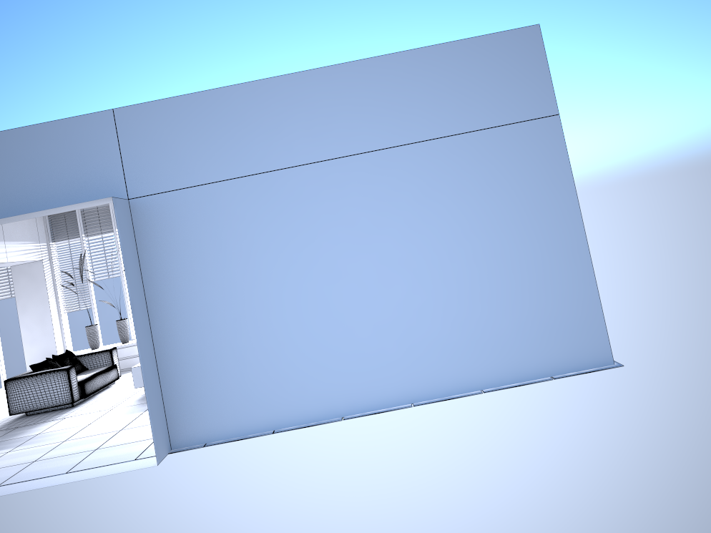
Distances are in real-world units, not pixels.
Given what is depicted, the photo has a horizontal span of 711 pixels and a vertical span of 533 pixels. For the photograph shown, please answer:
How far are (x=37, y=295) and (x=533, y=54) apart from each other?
994 centimetres

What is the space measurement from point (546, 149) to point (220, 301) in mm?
3171

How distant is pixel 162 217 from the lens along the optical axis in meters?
5.58

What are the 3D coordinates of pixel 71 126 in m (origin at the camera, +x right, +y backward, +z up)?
(-2.56, -5.56, 1.26)

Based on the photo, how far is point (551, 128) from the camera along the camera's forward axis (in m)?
5.48

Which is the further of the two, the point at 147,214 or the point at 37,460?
the point at 37,460

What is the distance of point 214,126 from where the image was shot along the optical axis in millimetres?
5534

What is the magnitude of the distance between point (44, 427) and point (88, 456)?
214 centimetres

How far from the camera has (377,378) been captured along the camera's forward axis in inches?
221

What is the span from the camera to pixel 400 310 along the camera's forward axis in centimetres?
558

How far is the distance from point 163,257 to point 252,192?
967 millimetres

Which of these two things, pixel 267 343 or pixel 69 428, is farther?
pixel 69 428

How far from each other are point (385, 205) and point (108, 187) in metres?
2.48

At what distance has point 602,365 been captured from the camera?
5.57 m

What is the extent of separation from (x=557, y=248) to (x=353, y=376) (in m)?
2.10

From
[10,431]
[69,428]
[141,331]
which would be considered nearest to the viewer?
[141,331]

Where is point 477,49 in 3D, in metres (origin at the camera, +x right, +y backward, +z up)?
(1.09, -5.46, 1.93)

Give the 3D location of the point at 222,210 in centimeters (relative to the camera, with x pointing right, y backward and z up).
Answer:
(-118, -557, 49)

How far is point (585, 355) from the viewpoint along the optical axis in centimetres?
557

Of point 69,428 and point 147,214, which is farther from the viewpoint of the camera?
point 69,428

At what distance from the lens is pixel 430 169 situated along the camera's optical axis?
18.1 ft

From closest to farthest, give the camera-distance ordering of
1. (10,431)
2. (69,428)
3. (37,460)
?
(37,460)
(69,428)
(10,431)

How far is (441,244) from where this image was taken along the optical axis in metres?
5.54
